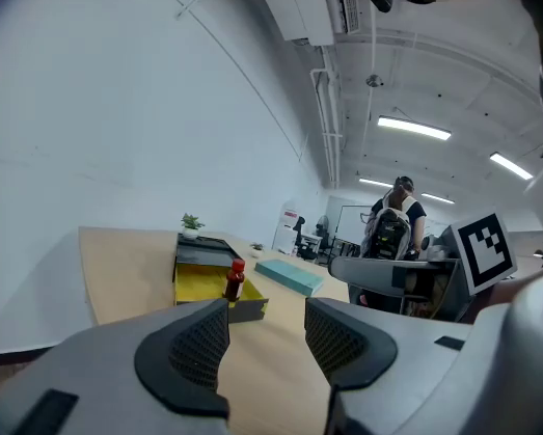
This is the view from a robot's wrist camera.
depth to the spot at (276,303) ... 0.417 metres.
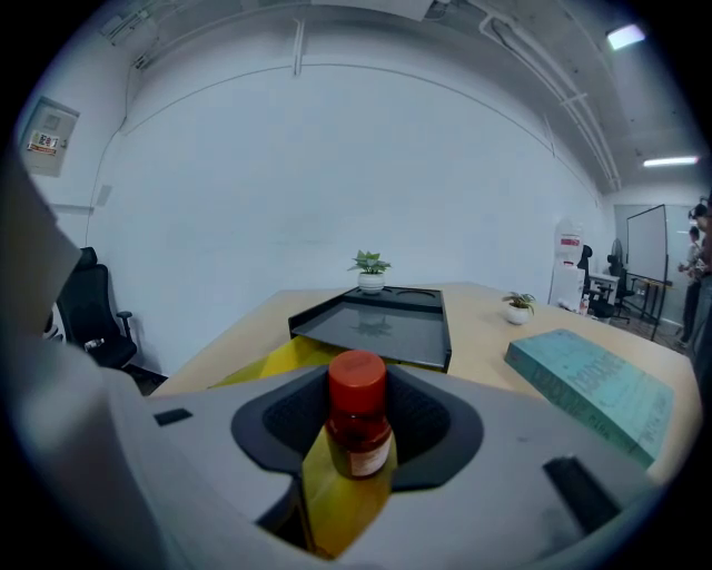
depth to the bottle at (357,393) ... 0.082 metres.
